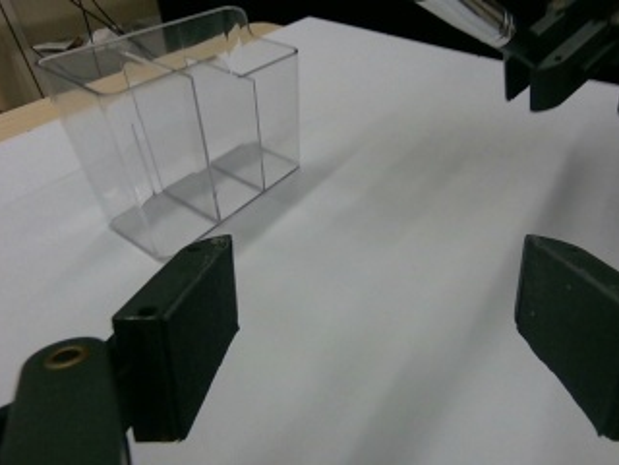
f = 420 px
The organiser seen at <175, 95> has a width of 13 cm.
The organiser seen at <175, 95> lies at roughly 20 cm from the camera.
